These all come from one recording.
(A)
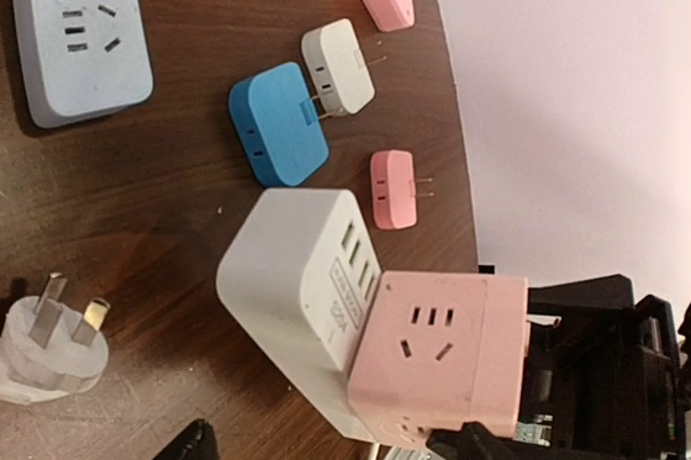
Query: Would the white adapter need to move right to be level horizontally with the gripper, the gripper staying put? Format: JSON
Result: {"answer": true}
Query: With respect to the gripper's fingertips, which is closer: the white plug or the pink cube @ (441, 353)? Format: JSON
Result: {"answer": "pink cube"}
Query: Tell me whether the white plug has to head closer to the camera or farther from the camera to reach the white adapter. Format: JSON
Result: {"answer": "closer"}
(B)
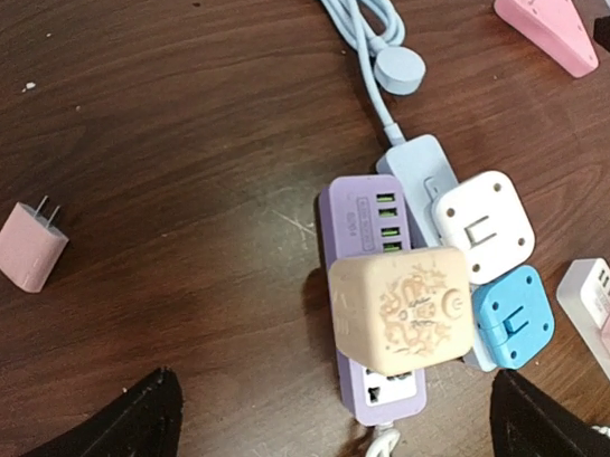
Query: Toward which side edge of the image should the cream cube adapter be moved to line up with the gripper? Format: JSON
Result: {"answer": "left"}
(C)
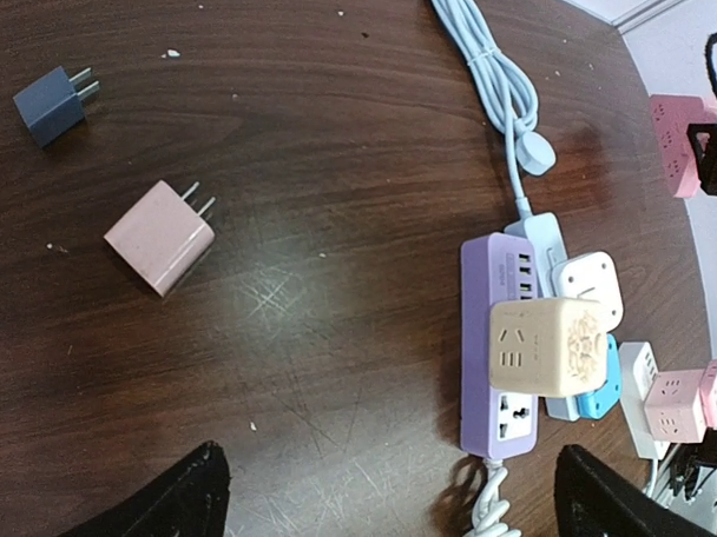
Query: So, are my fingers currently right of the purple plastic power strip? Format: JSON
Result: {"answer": false}
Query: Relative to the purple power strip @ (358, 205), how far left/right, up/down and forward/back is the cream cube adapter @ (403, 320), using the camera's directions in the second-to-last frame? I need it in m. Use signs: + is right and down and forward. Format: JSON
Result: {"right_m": 0.015, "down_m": 0.050, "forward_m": -0.071}
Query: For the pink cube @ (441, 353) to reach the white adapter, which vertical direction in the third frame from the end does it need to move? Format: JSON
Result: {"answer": "up"}
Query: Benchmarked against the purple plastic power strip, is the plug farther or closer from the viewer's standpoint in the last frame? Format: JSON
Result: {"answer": "closer"}
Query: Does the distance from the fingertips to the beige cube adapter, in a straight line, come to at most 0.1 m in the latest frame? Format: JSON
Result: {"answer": false}
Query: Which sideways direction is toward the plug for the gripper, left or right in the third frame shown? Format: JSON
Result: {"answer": "left"}
